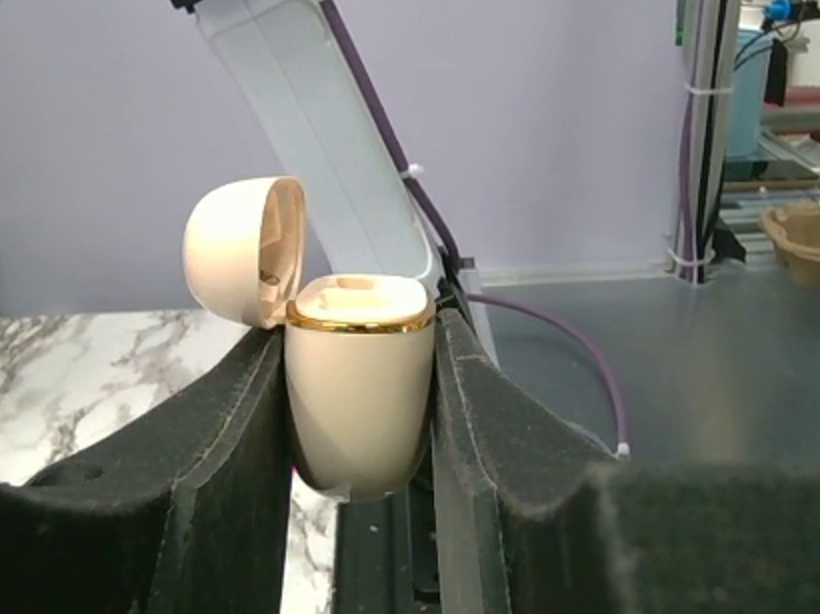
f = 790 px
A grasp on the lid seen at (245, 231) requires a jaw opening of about 2.1 centimeters.
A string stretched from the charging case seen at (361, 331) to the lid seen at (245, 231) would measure 2.5 centimeters.
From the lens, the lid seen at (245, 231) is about 12.7 centimeters away.
